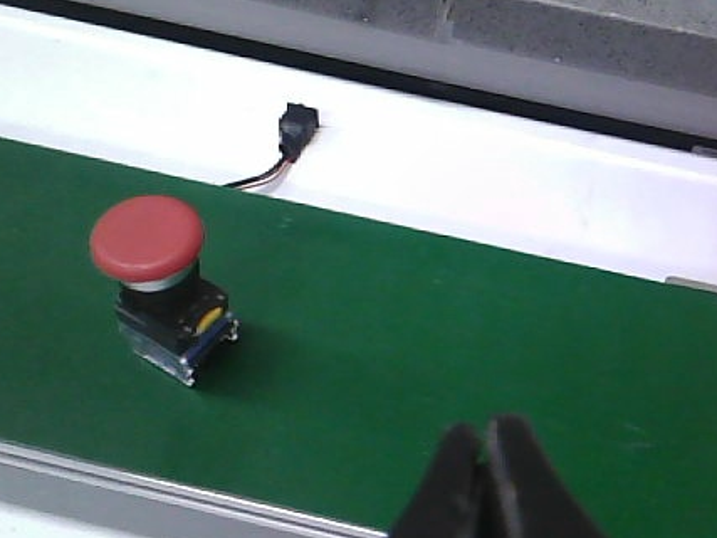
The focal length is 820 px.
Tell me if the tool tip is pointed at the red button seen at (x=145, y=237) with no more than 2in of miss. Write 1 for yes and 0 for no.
0
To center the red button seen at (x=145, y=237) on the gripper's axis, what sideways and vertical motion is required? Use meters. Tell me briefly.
Shift 0.121m left and 0.024m down.
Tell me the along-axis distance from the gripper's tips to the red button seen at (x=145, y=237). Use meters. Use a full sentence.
In the gripper's forward direction, the gap from the tips to the red button seen at (x=145, y=237) measures 0.176m.
